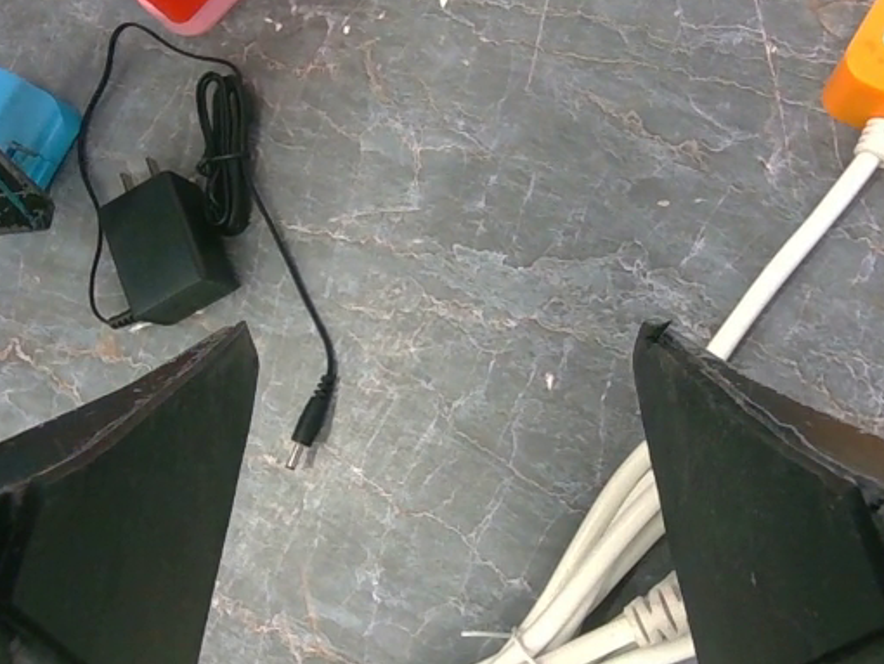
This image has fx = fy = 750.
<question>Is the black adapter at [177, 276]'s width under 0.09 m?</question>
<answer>yes</answer>
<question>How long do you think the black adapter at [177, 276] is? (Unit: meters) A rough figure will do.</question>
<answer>Estimated 0.05 m.</answer>
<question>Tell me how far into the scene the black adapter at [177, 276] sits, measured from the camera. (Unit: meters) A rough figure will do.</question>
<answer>0.28 m, roughly.</answer>
